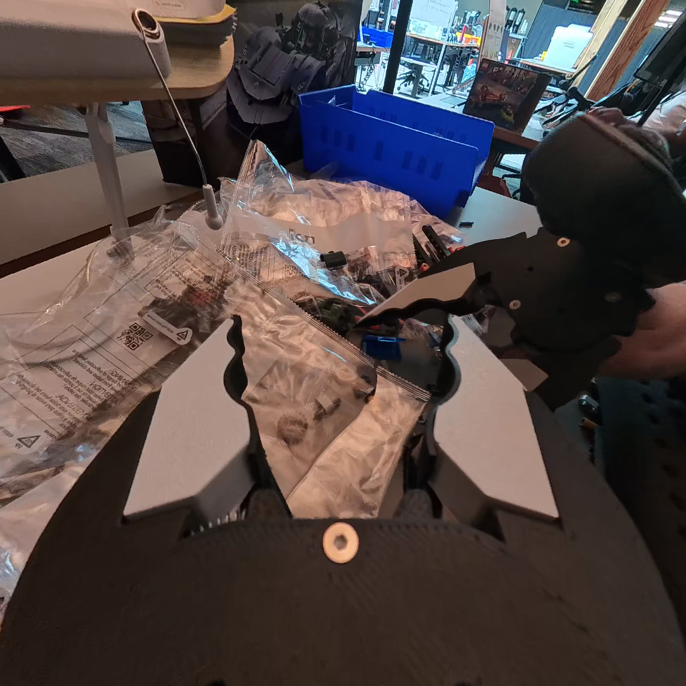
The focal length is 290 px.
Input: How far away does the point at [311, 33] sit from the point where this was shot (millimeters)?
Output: 425 mm
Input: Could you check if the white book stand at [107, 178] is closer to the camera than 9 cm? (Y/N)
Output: N
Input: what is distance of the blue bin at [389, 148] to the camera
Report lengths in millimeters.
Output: 423 mm
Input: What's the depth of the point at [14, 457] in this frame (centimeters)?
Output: 14 cm
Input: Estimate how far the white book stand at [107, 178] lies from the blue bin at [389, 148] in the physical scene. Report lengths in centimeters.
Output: 37 cm
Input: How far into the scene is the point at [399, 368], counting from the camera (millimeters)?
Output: 252 mm
